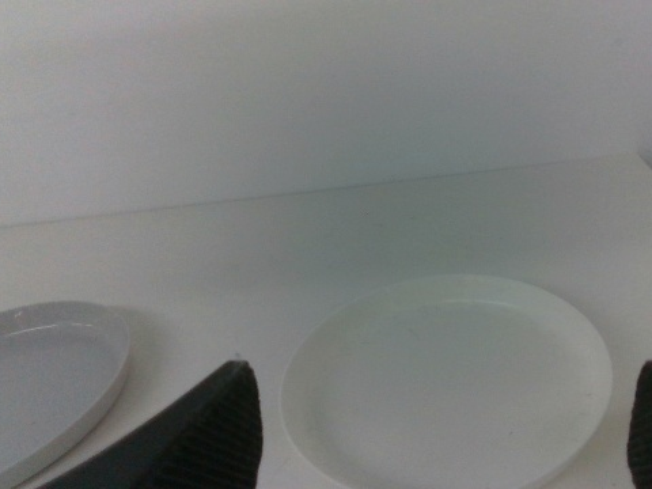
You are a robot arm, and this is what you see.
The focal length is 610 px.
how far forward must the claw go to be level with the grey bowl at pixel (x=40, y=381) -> About 25.3 cm, forward only.
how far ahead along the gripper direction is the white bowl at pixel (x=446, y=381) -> Around 21.2 cm to go.
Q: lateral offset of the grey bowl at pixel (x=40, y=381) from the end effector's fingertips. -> About 25.6 cm to the left.
